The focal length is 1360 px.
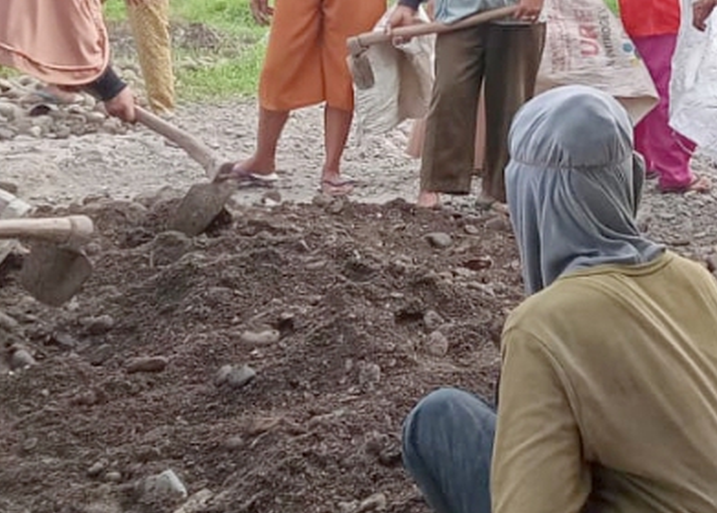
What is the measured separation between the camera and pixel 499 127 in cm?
551

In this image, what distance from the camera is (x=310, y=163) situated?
23.7 feet

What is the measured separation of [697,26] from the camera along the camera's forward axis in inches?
211

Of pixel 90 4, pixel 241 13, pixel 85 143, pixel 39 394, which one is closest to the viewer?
pixel 39 394

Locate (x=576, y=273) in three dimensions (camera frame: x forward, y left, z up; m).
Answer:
(1.99, -0.32, -0.03)

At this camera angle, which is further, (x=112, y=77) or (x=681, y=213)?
(x=681, y=213)

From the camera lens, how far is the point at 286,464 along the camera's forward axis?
3110mm

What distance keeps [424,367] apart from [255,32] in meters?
10.9

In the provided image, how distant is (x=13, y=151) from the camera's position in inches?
289

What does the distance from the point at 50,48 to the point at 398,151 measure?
318cm

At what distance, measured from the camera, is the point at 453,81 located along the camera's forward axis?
5.48 meters

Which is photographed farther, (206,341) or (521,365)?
(206,341)

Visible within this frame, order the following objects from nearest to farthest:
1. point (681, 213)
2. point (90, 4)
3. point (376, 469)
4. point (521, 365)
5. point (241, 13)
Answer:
point (521, 365), point (376, 469), point (90, 4), point (681, 213), point (241, 13)

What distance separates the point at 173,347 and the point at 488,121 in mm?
2008

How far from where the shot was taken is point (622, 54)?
5902mm

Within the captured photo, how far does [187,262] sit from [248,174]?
2.01m

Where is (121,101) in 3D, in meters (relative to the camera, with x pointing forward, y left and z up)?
(5.07, 0.88, 0.58)

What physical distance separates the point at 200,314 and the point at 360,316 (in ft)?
1.82

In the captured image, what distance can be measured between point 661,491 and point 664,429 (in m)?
0.09

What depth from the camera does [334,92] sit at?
20.1ft

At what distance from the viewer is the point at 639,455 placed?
1905mm

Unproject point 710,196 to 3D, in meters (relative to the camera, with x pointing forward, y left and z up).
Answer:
(6.23, -1.62, 0.27)

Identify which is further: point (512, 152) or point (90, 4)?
point (90, 4)
